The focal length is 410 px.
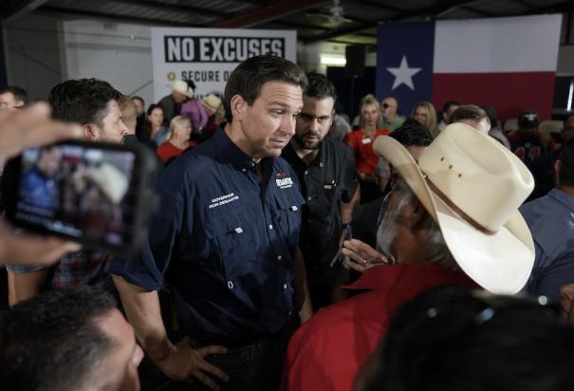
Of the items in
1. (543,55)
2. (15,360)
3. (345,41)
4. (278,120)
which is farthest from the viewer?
(345,41)

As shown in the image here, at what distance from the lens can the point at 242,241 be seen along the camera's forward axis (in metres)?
1.48

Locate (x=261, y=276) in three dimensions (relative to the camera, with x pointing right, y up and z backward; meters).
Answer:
(-0.09, -0.30, -1.53)

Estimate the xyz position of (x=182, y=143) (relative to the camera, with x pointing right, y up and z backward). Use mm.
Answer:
(-1025, 508, -4055)

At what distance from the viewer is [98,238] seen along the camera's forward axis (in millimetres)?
539

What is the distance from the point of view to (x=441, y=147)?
3.87 feet

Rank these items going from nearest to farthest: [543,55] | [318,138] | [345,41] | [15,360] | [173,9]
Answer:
[15,360] < [318,138] < [543,55] < [173,9] < [345,41]

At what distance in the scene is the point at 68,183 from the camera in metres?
0.56

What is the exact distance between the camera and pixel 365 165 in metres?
3.89

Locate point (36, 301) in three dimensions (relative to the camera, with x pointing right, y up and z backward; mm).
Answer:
(-552, -233, -910)

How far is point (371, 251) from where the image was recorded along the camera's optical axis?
4.87ft

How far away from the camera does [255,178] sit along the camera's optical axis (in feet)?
5.24

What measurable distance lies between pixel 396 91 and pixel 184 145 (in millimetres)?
3709

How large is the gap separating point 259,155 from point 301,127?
978mm

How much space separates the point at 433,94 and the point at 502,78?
3.16ft

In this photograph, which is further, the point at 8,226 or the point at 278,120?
the point at 278,120

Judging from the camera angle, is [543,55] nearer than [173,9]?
Yes

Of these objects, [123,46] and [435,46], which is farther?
[123,46]

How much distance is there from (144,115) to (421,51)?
4407 millimetres

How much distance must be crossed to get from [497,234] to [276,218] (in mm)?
783

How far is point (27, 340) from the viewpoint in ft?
2.67

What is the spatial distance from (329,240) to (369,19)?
1152 centimetres

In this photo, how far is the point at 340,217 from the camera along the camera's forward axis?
106 inches
